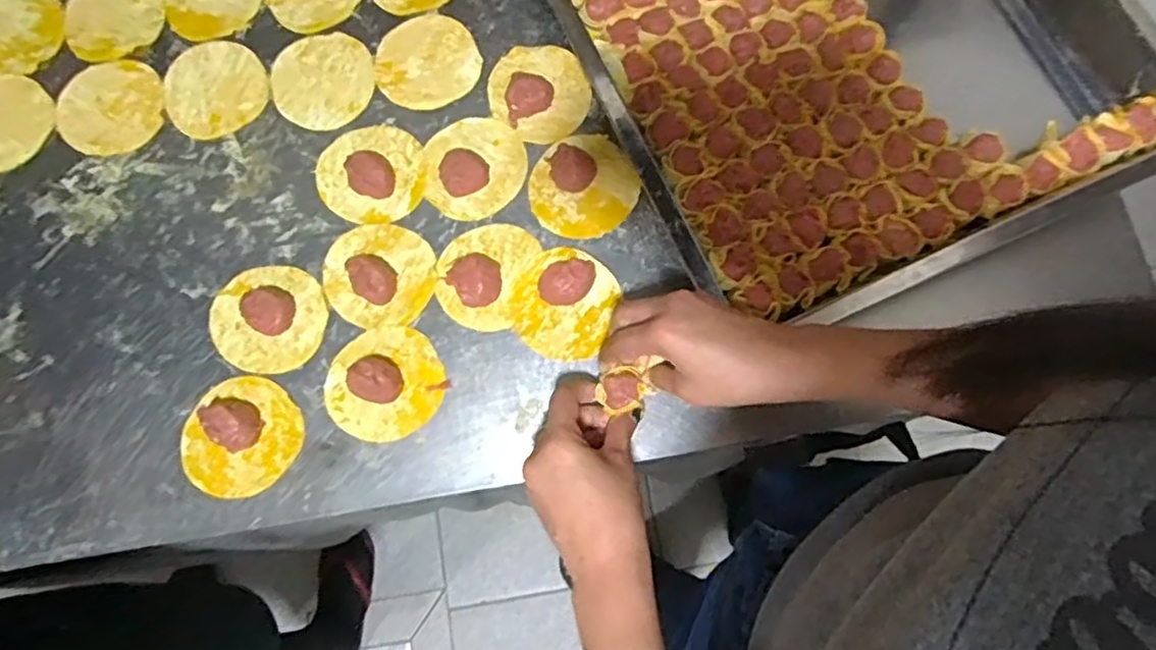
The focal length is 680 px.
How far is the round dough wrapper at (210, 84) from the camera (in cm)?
55.5
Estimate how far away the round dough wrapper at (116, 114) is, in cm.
55.2
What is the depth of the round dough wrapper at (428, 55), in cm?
55.7
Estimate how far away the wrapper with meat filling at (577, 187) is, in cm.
52.3
